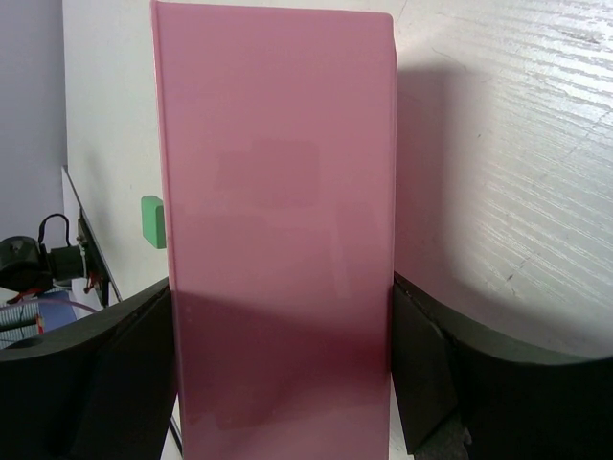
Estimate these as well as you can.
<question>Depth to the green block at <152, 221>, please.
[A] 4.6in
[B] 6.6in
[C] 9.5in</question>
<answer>[C] 9.5in</answer>
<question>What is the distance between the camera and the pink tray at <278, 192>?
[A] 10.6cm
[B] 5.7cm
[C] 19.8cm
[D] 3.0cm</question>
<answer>[A] 10.6cm</answer>
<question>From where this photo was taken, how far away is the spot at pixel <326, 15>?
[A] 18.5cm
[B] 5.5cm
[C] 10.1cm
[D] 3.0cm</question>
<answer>[C] 10.1cm</answer>
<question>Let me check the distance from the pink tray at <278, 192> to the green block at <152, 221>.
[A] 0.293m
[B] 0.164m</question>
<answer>[B] 0.164m</answer>
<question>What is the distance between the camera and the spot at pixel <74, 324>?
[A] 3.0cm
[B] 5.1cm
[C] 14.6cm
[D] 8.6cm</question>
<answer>[D] 8.6cm</answer>
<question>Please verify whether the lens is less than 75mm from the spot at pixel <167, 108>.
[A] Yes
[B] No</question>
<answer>[B] No</answer>
